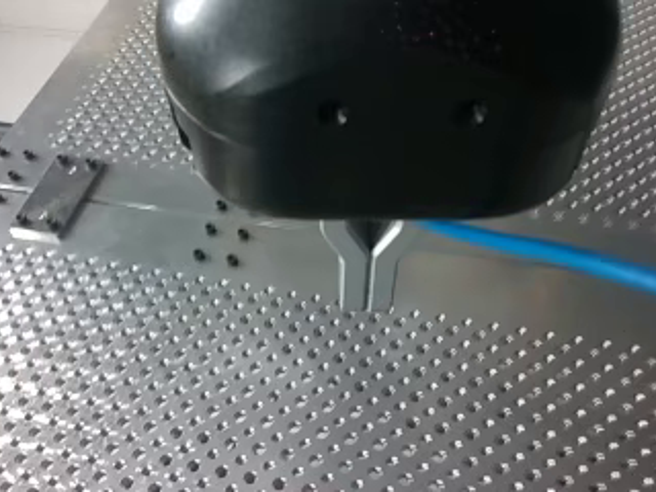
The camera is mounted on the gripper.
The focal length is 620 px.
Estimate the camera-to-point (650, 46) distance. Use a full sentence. Looking through the camera, point (650, 46) is about 27.4 inches away.
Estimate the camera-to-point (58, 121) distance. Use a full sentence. Looking through the camera, point (58, 121) is about 25.8 inches away.
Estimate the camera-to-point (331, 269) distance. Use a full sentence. Looking through the camera, point (331, 269) is about 20.5 inches away.
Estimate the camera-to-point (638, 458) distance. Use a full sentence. Looking through the camera, point (638, 458) is about 16.0 inches away.
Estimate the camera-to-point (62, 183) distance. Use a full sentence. Looking through the camera, point (62, 183) is about 23.3 inches away.
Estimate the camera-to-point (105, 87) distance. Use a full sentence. Looking through the camera, point (105, 87) is about 27.3 inches away.
